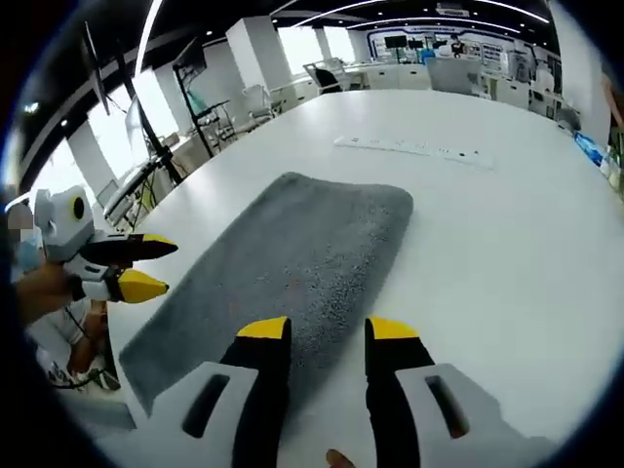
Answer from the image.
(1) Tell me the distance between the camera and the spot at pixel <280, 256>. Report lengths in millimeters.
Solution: About 197 millimetres from the camera.
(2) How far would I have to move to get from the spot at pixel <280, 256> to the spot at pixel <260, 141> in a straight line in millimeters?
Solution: Somewhere around 460 millimetres.
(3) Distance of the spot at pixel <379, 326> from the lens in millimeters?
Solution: Roughly 96 millimetres.
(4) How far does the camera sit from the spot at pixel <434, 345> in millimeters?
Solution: Its depth is about 112 millimetres.
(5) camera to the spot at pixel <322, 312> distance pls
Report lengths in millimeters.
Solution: Roughly 145 millimetres from the viewpoint.
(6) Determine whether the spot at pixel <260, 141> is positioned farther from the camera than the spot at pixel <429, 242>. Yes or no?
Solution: yes
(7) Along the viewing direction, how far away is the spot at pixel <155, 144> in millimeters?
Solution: Looks like 559 millimetres.
